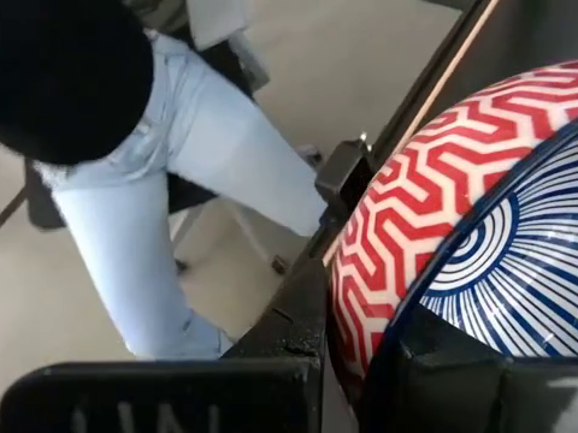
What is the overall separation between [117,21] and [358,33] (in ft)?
3.723

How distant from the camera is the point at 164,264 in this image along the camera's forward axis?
74.5cm

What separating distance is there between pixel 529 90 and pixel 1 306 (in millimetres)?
2064

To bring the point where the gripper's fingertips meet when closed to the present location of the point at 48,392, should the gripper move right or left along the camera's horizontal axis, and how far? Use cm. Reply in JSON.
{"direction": "left", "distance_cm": 3.7}

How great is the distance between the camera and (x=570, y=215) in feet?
0.406

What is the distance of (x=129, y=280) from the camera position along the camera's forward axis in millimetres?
712

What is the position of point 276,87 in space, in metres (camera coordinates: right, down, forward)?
(-0.046, -0.495, 1.505)

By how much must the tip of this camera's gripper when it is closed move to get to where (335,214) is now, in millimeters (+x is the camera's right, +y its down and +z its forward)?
(27, -20, 245)

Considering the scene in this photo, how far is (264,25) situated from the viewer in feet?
5.504

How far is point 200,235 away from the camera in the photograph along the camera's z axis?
138.8 cm

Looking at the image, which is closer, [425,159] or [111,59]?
[425,159]

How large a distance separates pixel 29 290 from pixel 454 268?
6.274 ft

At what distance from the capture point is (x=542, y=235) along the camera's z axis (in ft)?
0.421

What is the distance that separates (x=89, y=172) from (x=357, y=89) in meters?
1.000

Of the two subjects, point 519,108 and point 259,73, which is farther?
point 259,73

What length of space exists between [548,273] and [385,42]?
4.757 ft

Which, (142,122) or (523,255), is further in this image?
(142,122)

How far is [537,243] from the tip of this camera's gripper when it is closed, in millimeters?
73

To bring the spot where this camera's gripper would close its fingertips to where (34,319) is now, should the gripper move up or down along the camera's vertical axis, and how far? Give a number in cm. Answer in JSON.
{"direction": "down", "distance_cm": 38.8}

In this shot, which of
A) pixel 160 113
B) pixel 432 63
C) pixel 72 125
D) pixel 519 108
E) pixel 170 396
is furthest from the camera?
pixel 160 113

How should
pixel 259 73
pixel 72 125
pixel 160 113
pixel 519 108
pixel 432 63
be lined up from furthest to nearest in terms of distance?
pixel 259 73 → pixel 160 113 → pixel 72 125 → pixel 432 63 → pixel 519 108

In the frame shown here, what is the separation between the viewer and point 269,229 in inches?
51.32

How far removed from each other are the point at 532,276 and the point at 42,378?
0.469ft

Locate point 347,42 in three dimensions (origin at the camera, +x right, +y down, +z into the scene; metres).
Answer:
(0.222, -0.657, 1.468)

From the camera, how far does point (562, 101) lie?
2.74 inches

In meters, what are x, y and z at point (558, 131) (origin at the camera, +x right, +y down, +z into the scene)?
(0.047, -0.015, 0.066)

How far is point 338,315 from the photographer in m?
0.086
